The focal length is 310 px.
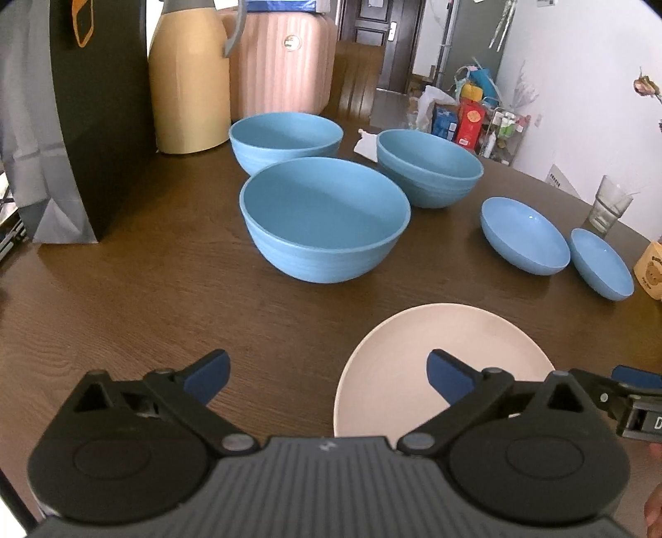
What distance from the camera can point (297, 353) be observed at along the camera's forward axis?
238 mm

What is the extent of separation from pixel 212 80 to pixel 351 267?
396mm

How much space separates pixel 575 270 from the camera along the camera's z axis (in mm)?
358

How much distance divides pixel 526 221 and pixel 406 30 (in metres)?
4.62

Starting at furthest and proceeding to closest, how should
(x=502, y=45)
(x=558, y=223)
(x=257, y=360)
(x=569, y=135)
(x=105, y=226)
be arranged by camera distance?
(x=502, y=45), (x=569, y=135), (x=558, y=223), (x=105, y=226), (x=257, y=360)

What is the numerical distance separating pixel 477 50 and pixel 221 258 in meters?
3.11

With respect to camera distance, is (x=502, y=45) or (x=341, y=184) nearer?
(x=341, y=184)

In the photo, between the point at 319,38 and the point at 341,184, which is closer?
the point at 341,184

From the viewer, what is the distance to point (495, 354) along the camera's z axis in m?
0.24

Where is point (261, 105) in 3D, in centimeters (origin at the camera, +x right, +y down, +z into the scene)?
(-12.6, -31.5, 50.0)

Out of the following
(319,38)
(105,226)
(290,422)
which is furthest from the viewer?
(319,38)

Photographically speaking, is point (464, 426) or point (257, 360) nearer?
point (464, 426)

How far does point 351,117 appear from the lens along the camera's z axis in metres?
0.73

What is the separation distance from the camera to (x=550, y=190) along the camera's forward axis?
55.3 cm

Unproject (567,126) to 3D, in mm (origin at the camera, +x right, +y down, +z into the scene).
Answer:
(1217, -763, 1085)

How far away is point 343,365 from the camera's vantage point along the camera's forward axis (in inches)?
9.26

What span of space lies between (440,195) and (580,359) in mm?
259

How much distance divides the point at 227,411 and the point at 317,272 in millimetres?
125

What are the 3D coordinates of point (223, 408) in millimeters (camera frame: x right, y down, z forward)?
(-76, 95, 199)

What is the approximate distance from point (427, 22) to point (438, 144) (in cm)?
453.8

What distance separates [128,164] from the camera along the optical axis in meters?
0.35

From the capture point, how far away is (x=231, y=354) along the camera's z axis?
23.0cm

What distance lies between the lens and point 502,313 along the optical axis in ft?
0.94
